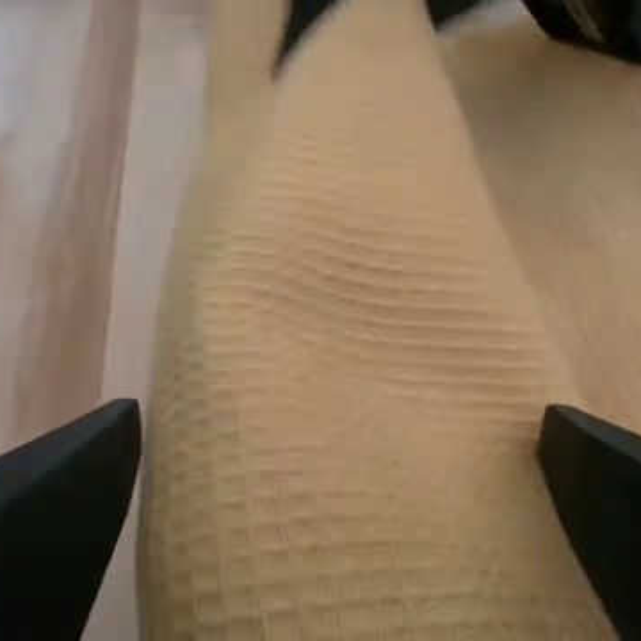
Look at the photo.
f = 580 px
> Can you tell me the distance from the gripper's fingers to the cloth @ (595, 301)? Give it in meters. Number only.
0.096
